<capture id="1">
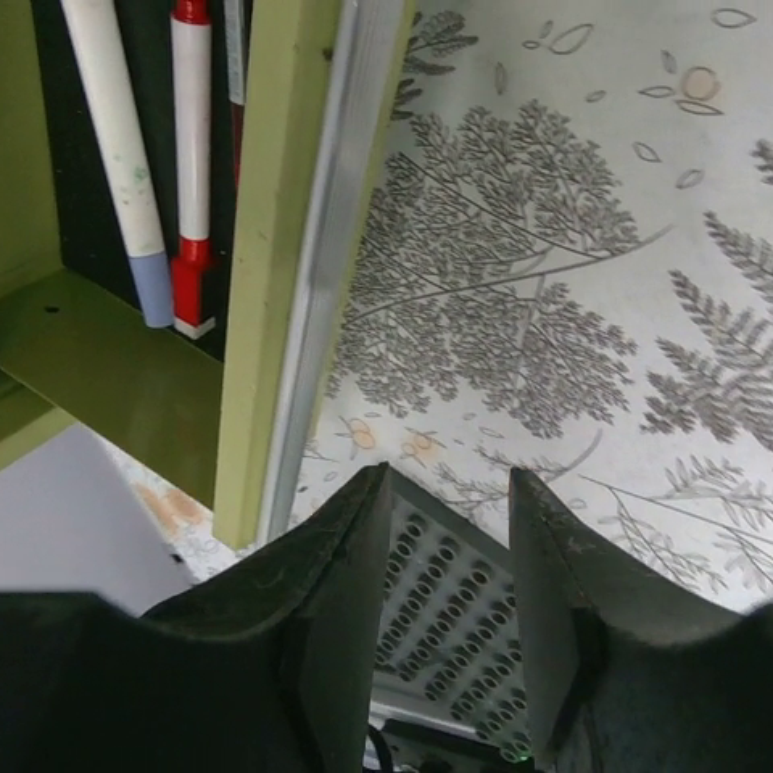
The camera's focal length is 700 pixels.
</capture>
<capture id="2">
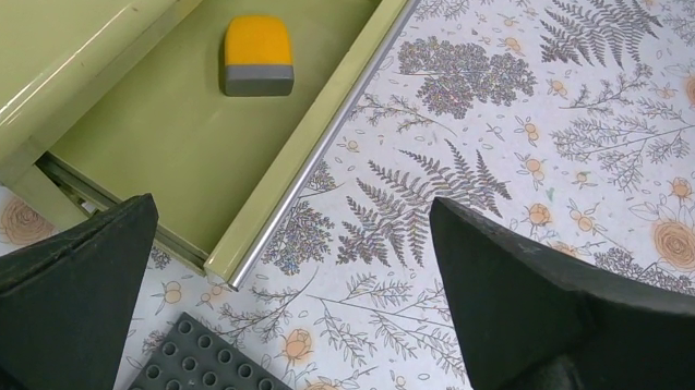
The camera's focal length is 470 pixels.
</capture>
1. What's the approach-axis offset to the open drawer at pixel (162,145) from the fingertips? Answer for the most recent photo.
Roughly 10.2 centimeters ahead of the tips.
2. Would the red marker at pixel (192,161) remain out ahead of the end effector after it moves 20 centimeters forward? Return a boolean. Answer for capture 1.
False
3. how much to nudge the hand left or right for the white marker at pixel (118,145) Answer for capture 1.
Just about 10.5 centimeters to the left.
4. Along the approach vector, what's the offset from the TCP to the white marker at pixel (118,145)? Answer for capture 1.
About 11.7 centimeters, forward only.
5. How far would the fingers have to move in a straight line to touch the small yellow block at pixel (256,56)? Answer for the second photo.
I'd put it at 16.9 centimeters.
